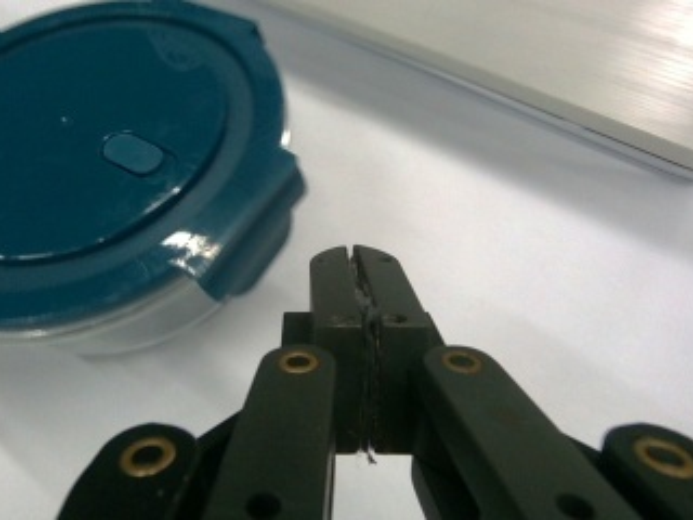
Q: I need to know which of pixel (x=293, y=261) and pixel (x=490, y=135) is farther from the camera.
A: Looks like pixel (x=490, y=135).
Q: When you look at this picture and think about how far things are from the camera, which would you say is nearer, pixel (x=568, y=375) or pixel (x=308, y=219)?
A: Pixel (x=568, y=375) is closer.
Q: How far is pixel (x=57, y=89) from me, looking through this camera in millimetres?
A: 159 mm.
